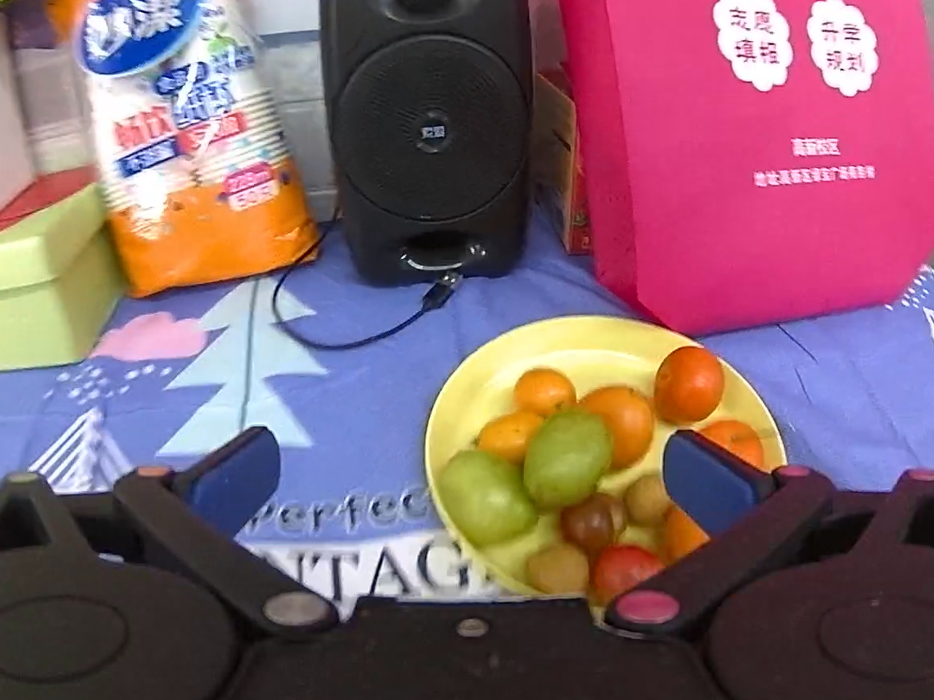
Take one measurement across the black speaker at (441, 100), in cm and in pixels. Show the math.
Real size ≈ 12.5 cm
Edge pixels: (327, 110), (532, 93)
Size in the image = √((532 − 327)² + (110 − 93)²) = 206 px
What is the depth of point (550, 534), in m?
0.254
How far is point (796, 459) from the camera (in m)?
0.284
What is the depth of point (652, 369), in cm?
34.4
